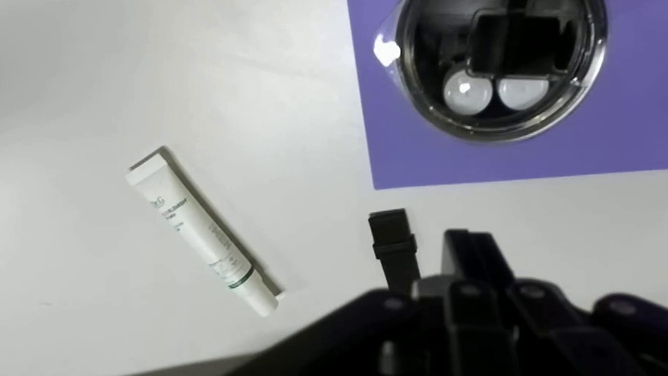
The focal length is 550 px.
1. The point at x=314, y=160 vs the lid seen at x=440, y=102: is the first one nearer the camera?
No
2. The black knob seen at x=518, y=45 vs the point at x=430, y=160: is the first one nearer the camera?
Yes
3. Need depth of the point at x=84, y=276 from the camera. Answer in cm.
44.3
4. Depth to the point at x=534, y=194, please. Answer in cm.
35.6
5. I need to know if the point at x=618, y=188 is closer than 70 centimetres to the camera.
Yes
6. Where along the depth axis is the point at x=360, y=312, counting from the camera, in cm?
11.5
